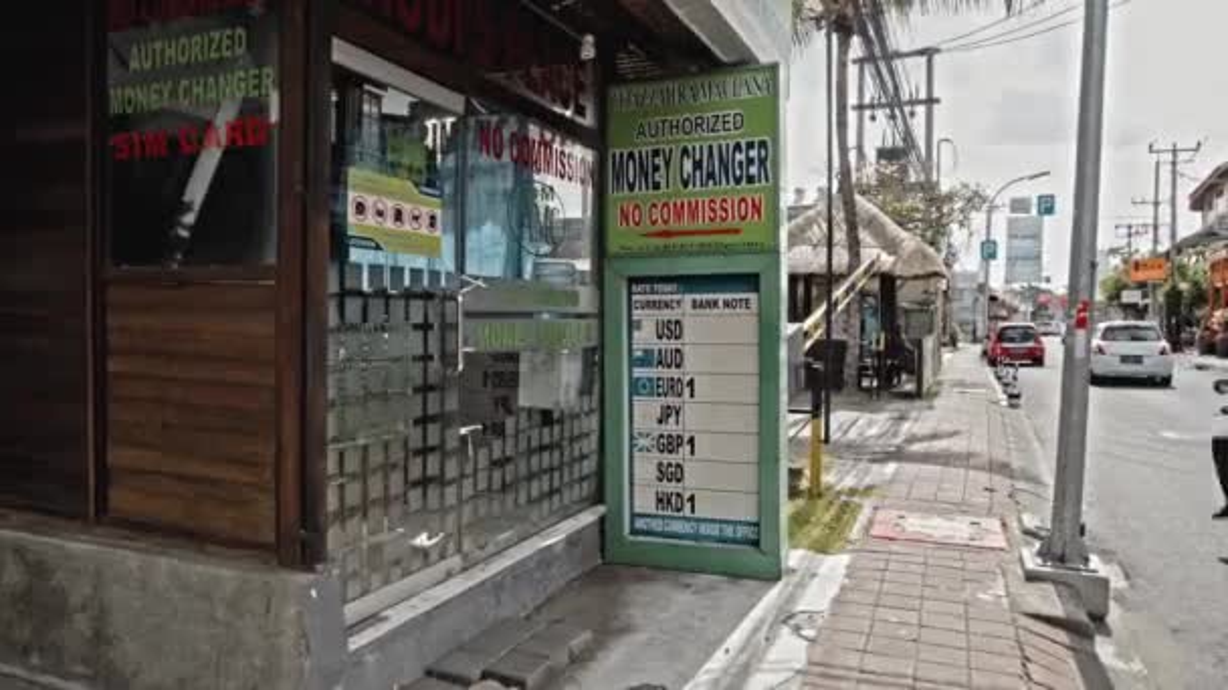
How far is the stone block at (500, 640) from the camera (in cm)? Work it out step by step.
Edges: (466, 659), (531, 617)
Physical span: about 37.0 cm
Apparent span = sqrt((531 - 466)^2 + (659 - 617)^2) = 77 px
Focal length: about 900 px
Depth = focal length * physical span / apparent span = 900 * 37.0 / 77 = 432.5 cm
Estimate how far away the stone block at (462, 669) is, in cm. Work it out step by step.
Edges: (425, 672), (498, 658)
Physical span: about 32.6 cm
Apparent span = sqrt((498 - 425)^2 + (672 - 658)^2) = 74 px
Depth = focal length * physical span / apparent span = 900 * 32.6 / 74 = 396.5 cm
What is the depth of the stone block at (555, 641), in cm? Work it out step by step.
Edges: (517, 648), (593, 635)
Physical span: about 36.6 cm
Apparent span = sqrt((593 - 517)^2 + (648 - 635)^2) = 77 px
Depth = focal length * physical span / apparent span = 900 * 36.6 / 77 = 427.8 cm
